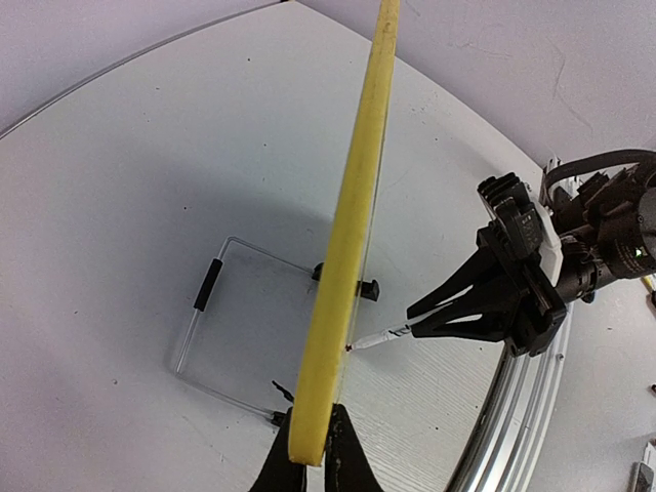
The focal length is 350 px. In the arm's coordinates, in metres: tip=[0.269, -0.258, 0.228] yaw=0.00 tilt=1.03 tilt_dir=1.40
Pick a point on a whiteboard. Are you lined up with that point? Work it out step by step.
Whiteboard: pixel (277, 174)
Where the gripper would land if it went straight down: (250, 426)
Gap right in the picture: about 0.006 m
Gap up in the picture: about 0.287 m
Picture right, in the arm's axes = (cos(yaw), sin(yaw)) = (cos(0.00), sin(0.00)) = (1.000, 0.000)
Picture up, in the arm's axes = (-sin(yaw), cos(yaw)) = (0.000, 1.000)
Move = gap right * picture right + gap up * picture up = 0.006 * (1.000, 0.000) + 0.287 * (0.000, 1.000) = (0.006, 0.287) m
New position = tip + move = (0.269, -0.258) + (0.006, 0.287) = (0.275, 0.029) m
Length of the move = sqrt(0.006^2 + 0.287^2) = 0.287 m
Lined up (within 0.02 m)? 0.287 >= 0.02, so no
